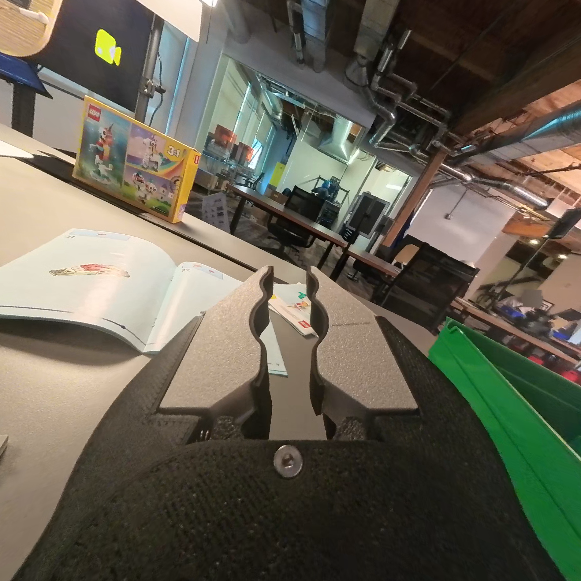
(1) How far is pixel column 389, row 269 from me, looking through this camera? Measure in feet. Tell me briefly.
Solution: Maybe 7.6 feet.
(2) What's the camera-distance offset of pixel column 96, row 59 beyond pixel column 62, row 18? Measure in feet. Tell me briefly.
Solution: Just about 0.7 feet.
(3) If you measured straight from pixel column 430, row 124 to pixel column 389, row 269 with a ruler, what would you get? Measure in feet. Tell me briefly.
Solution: ~12.4 feet
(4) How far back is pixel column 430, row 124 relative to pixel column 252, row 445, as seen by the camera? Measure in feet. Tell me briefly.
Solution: Pixel column 430, row 124 is 14.2 feet farther back.
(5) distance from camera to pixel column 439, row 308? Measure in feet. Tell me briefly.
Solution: Approximately 6.4 feet.
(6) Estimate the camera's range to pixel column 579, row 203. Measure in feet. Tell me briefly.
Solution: The camera is 15.3 feet from pixel column 579, row 203.
